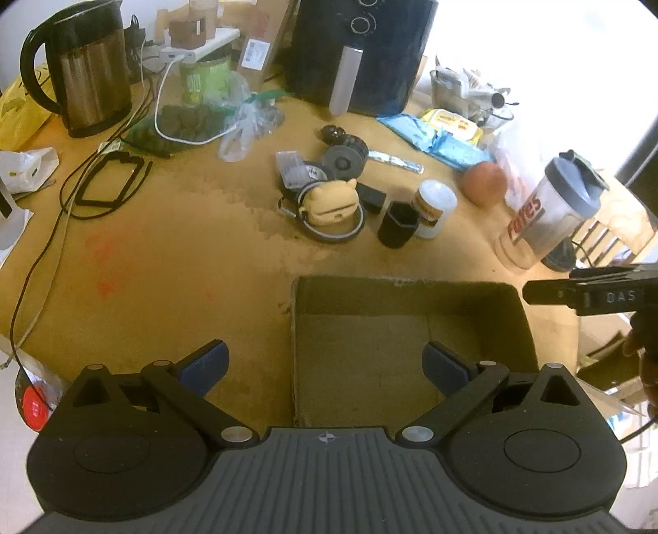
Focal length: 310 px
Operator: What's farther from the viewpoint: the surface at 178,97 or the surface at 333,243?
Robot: The surface at 178,97.
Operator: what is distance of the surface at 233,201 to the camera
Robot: About 36.9 cm.
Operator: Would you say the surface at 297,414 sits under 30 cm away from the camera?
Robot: Yes.
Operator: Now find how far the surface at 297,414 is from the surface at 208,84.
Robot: About 52.9 cm.
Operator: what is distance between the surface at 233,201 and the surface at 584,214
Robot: About 44.3 cm.
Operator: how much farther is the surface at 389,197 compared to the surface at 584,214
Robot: About 15.9 cm.
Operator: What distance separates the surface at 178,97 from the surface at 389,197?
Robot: About 46.1 cm.
